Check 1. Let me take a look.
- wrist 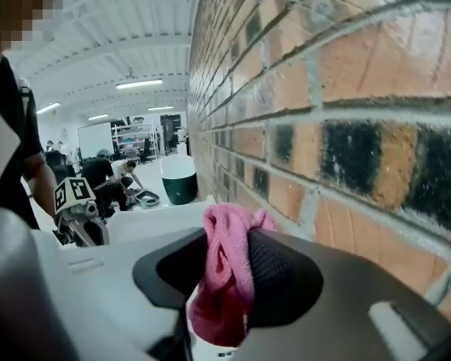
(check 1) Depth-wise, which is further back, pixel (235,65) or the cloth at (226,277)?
pixel (235,65)

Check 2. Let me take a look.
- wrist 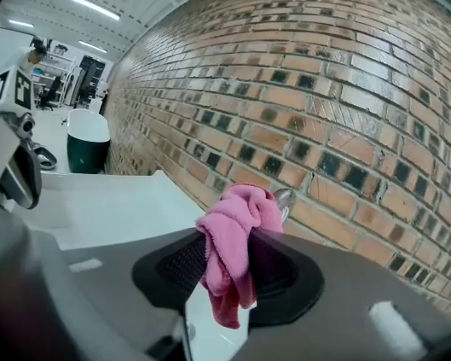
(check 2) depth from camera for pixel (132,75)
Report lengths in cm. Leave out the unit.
101.7

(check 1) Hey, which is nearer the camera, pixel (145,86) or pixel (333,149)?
pixel (333,149)

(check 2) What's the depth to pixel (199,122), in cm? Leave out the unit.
42.7

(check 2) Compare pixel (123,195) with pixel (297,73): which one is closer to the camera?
pixel (297,73)

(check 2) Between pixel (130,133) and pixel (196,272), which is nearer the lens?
pixel (196,272)

